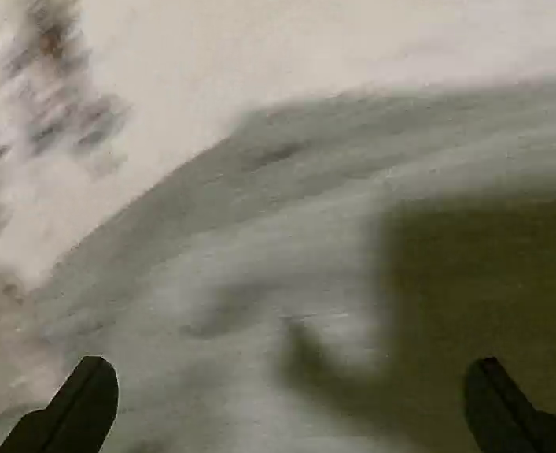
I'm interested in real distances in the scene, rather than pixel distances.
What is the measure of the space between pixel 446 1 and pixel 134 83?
9.62 inches

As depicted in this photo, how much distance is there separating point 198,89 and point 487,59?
7.43 inches

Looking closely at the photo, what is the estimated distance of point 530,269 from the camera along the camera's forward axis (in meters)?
0.205

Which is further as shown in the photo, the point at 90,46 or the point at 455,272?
the point at 90,46

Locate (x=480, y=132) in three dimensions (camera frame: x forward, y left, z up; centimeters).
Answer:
(20.9, -9.3, 4.3)

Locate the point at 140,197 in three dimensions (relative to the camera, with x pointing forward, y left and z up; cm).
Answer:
(38.1, 11.0, 2.3)

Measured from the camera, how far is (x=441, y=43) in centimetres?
20.9

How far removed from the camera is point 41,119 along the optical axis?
472mm

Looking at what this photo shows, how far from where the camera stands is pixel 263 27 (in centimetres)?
27.1

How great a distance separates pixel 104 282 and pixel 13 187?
0.841 ft

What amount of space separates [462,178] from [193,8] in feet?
0.679

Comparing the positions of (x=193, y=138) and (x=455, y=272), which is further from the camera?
(x=193, y=138)

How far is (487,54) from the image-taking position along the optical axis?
19.7cm

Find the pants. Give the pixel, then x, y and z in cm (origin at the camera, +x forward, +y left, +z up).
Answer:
[488, 198], at (21.2, -9.8, 1.3)

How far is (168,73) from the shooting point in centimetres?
32.9

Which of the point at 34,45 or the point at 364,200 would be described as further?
the point at 34,45

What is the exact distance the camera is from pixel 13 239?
60.5cm

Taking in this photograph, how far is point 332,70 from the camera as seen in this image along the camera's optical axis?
25.0 centimetres
